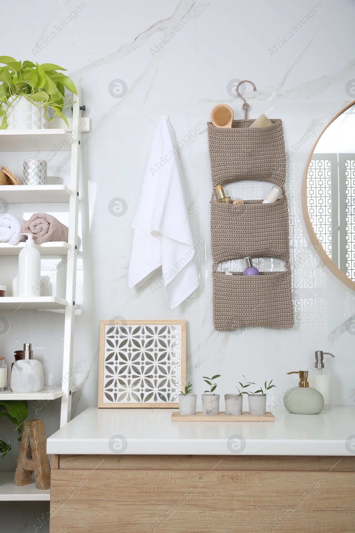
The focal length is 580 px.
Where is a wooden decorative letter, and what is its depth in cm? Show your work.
Pixel: (33, 457)
Opposite edges: (33, 420), (37, 488)
Span in pixels = √((37 − 33)² + (488 − 420)²) = 68 px
Real span ≈ 18.9 cm
Depth = focal length × real span / span in pixels = 580 × 18.9 / 68 = 161.2 cm
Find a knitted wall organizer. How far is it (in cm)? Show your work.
Pixel: (250, 227)
Opposite edges: (243, 80), (254, 325)
Span in pixels = √((254 − 243)² + (325 − 80)²) = 245 px
Real span ≈ 77.3 cm
Depth = focal length × real span / span in pixels = 580 × 77.3 / 245 = 183.0 cm
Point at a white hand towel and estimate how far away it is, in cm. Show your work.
Pixel: (163, 223)
Opposite edges: (160, 122), (171, 307)
Span in pixels = √((171 − 160)² + (307 − 122)²) = 185 px
Real span ≈ 57.5 cm
Depth = focal length × real span / span in pixels = 580 × 57.5 / 185 = 180.3 cm
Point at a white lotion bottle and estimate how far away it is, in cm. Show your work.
Pixel: (29, 269)
Opposite edges: (28, 296), (30, 233)
Span in pixels = √((30 − 28)² + (296 − 233)²) = 63 px
Real span ≈ 17.5 cm
Depth = focal length × real span / span in pixels = 580 × 17.5 / 63 = 161.1 cm
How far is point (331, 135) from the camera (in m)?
1.832
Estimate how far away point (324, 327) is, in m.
1.837
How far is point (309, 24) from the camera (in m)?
1.920
